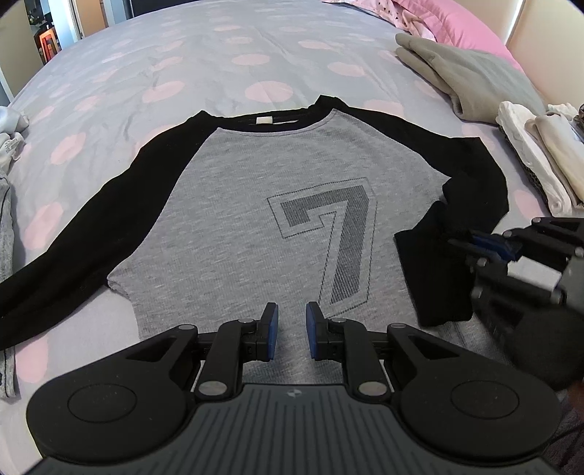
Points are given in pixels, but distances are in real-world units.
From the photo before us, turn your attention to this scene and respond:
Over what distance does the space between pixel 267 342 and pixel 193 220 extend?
0.548 feet

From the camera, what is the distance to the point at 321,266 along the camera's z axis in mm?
218

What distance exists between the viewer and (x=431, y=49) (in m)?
0.408

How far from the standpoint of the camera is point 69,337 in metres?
0.175

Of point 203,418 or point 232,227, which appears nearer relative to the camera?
point 203,418

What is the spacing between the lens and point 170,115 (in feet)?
1.062

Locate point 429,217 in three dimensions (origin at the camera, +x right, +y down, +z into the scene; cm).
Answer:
(13.2, -2.6, 24.2)

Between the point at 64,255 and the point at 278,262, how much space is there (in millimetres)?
210

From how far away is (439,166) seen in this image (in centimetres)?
29.2

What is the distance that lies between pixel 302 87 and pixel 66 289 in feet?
1.347

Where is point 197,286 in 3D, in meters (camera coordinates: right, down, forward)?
(-0.075, 0.032, 0.201)

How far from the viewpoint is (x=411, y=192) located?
26.9cm

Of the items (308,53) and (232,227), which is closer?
(232,227)

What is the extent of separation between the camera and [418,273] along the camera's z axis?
0.215 meters

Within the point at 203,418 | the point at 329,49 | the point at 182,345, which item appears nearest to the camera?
the point at 203,418

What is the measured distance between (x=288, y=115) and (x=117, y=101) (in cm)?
31.6

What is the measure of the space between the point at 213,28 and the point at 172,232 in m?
0.690

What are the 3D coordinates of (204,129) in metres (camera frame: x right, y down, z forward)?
(-0.105, -0.136, 0.290)

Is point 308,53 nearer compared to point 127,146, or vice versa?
point 127,146

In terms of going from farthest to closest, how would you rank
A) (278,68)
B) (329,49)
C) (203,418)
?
(329,49), (278,68), (203,418)

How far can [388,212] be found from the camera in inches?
10.03

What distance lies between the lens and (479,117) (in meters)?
0.368

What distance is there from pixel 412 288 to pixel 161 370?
0.659 ft
